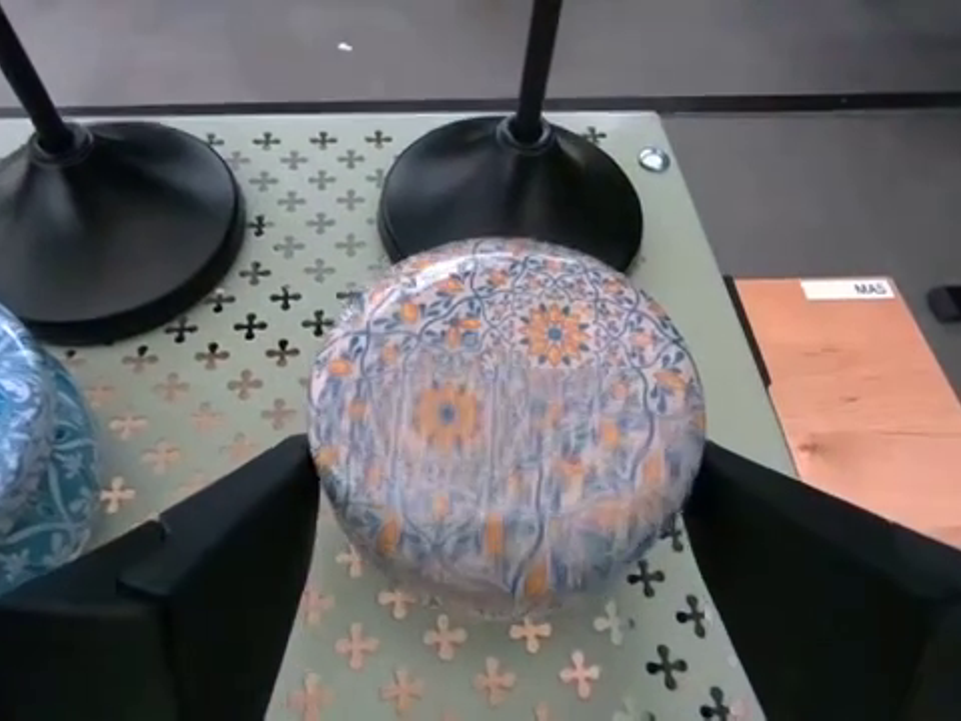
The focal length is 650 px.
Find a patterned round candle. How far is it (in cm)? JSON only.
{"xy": [509, 417], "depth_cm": 10.2}
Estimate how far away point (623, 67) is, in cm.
185.6
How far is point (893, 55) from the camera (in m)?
1.96
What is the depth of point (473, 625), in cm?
12.6
